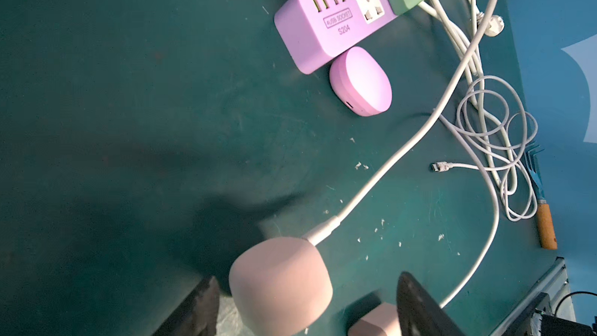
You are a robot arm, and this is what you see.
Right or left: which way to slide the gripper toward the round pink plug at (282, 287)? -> For the round pink plug at (282, 287), it's left.
